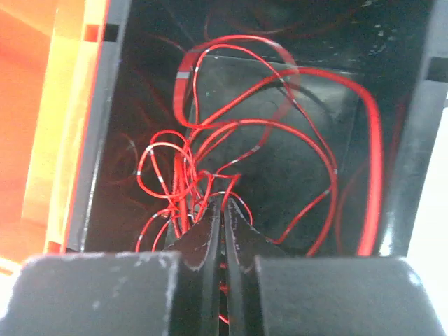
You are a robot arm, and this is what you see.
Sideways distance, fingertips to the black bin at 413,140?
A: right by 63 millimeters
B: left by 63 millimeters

A

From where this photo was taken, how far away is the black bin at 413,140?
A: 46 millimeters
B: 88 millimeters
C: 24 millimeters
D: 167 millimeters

B

